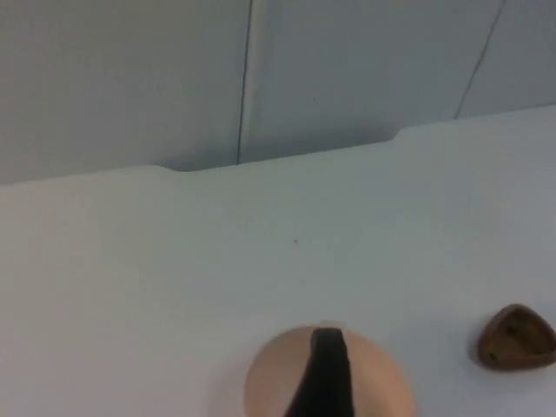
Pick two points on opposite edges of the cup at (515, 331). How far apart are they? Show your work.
Physical span ≈ 7.6 cm
Opposite edges: (515, 304), (515, 371)
Span in the image = 371 - 304 = 67 px
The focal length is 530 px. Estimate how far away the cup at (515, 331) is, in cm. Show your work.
Depth = focal length × physical span / span in the image = 530 × 7.6 / 67 = 60.1 cm
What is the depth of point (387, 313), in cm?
60.5
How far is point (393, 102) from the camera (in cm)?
84.5
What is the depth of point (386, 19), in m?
0.723
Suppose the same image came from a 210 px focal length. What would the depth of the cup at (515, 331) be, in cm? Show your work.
Depth = focal length × physical span / span in the image = 210 × 7.6 / 67 = 23.8 cm
